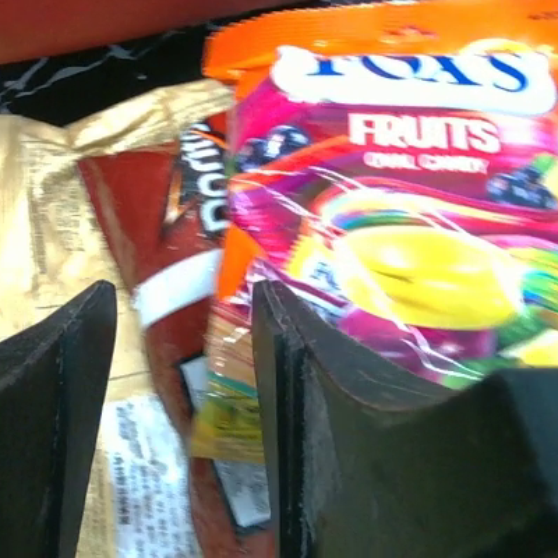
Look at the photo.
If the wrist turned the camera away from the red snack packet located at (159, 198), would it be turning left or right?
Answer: Right
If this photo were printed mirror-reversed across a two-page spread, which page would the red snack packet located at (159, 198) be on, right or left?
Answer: Right
